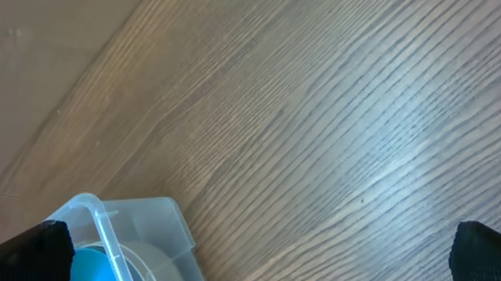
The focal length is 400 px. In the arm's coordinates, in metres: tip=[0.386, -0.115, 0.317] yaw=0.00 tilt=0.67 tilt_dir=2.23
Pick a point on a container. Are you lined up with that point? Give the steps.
Container: pixel (131, 228)
Spot straight below the gripper: (404, 159)
Gap right in the picture: about -0.290 m
Gap up in the picture: about -0.084 m
Picture right, in the arm's axes = (cos(yaw), sin(yaw)) = (cos(0.00), sin(0.00)) = (1.000, 0.000)
Picture up, in the arm's axes = (-sin(yaw), cos(yaw)) = (0.000, 1.000)
Move = gap right * picture right + gap up * picture up = -0.290 * (1.000, 0.000) + (-0.084) * (0.000, 1.000) = (-0.290, -0.084) m
Goal = tip + move = (0.386, -0.115) + (-0.290, -0.084) = (0.096, -0.199) m
Length of the move = sqrt((-0.290)^2 + (-0.084)^2) = 0.302 m
Lined up (within 0.02 m)? 0.302 >= 0.02, so no
